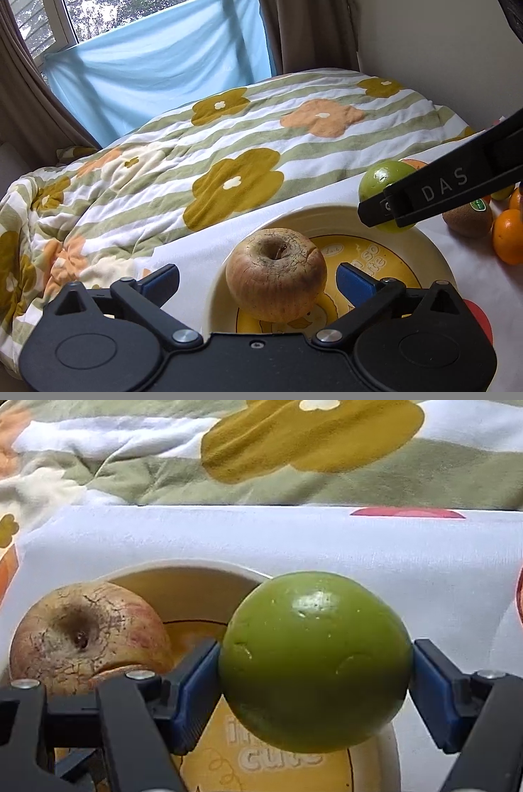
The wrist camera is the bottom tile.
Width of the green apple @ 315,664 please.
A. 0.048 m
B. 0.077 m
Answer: A. 0.048 m
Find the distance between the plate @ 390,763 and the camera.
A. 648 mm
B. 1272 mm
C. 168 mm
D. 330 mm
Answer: C. 168 mm
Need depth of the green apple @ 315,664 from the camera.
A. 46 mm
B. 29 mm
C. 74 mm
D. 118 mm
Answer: D. 118 mm
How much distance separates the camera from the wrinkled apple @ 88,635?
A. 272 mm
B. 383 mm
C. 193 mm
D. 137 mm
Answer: C. 193 mm
